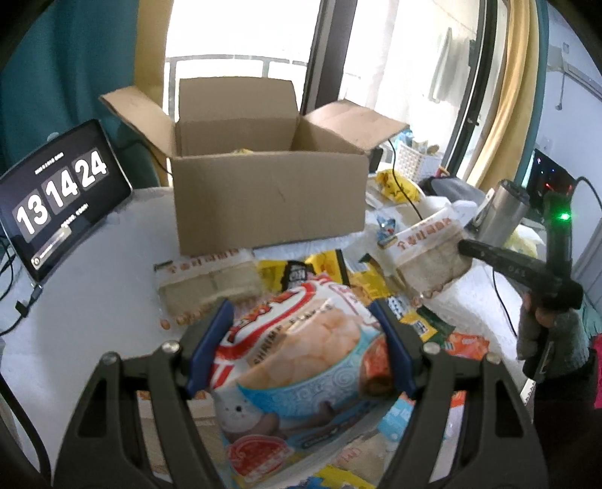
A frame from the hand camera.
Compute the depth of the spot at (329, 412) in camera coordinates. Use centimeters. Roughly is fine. around 7 cm
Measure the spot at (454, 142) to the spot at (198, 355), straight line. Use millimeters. around 1245 mm
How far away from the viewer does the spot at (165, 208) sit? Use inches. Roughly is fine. around 14 in
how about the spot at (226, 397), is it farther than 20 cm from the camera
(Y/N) N
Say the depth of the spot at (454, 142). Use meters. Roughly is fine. around 0.86 m
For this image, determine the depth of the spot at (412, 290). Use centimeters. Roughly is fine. around 24 cm
